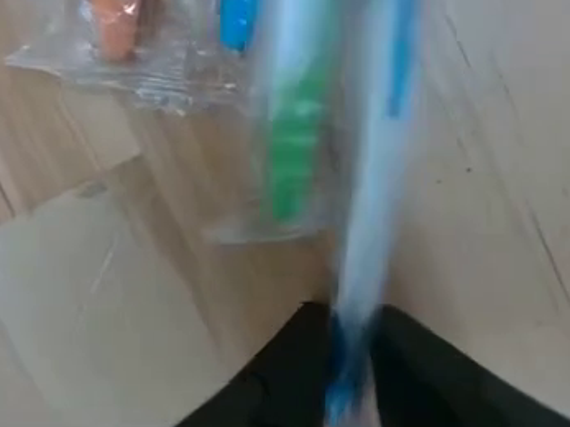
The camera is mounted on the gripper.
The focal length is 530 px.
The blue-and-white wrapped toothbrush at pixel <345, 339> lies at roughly 4.1 inches from the camera.
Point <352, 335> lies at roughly 4.1 inches from the camera.
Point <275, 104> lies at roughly 3.9 inches from the camera.
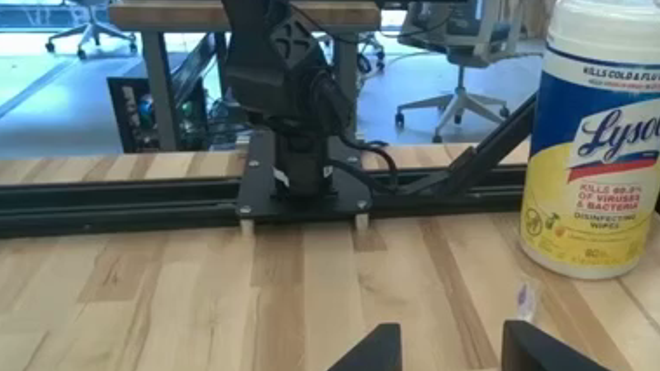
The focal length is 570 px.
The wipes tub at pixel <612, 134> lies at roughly 15.3 inches from the camera.
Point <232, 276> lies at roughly 18.8 inches from the camera.
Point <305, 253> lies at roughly 19.8 inches from the camera.
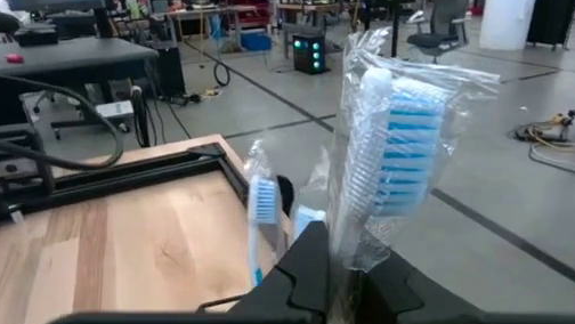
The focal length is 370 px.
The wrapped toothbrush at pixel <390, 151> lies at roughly 2.6 inches from the camera.
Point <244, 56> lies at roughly 237.0 inches from the camera.
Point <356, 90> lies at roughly 2.8 inches from the camera.
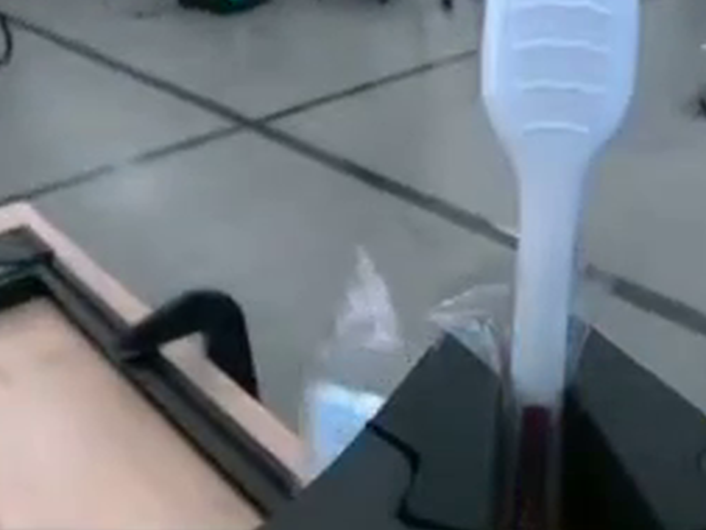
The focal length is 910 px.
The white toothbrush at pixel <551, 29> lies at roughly 3.4 inches from the camera.
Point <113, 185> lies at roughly 116.0 inches from the camera.
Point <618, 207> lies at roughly 97.9 inches from the camera.
